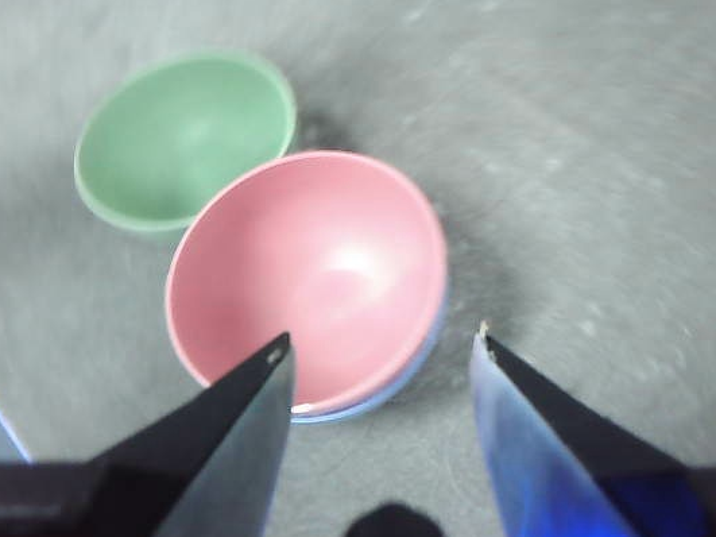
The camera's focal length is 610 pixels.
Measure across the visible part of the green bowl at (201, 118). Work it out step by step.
Actual size ≈ 15.0 cm
Edges: (90, 208), (272, 66)
Size in the image = √((272 − 90)² + (208 − 66)²) = 231 px
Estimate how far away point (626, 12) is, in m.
0.495
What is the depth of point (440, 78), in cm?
48.8
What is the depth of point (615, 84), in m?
0.461
